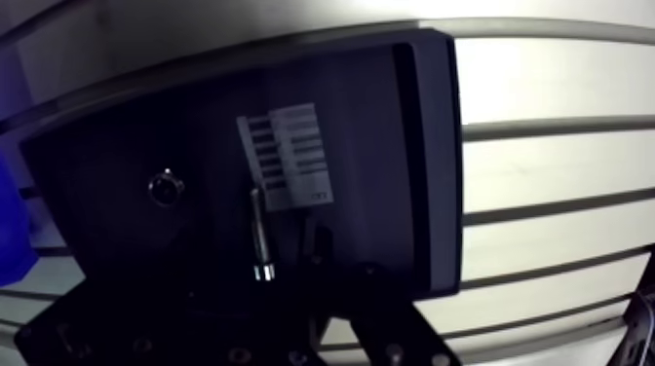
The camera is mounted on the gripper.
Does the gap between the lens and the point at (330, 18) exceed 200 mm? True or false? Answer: False
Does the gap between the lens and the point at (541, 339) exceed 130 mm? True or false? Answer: True
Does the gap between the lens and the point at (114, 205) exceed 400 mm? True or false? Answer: False
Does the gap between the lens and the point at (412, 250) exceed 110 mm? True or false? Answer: True
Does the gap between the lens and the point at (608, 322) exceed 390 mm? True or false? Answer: False
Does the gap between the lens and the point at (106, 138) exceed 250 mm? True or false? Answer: False
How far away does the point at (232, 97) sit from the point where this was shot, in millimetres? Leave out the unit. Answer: 157
